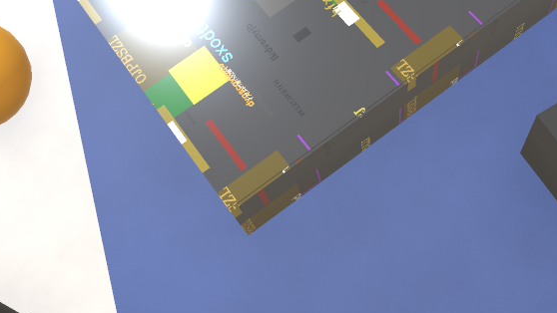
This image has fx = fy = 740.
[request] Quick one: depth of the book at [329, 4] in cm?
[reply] 28.7cm.
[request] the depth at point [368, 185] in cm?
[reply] 29.5cm.
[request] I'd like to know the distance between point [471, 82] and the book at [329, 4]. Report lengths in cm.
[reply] 6.9cm.
